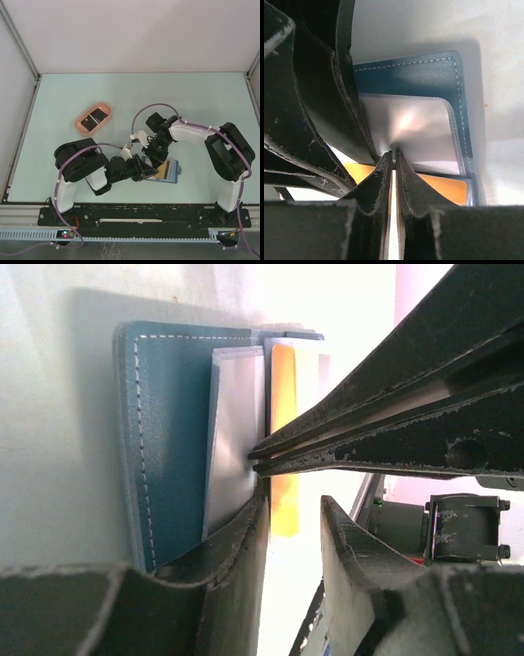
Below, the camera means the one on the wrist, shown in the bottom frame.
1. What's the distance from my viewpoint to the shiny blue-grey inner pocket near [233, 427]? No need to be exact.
0.12 meters.
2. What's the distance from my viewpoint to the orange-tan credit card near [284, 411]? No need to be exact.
0.14 meters.
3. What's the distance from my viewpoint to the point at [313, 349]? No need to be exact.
0.15 meters.
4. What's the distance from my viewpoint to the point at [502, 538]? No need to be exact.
0.32 meters.
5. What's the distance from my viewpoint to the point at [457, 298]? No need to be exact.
0.07 meters.
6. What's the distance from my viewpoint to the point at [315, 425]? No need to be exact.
0.11 meters.
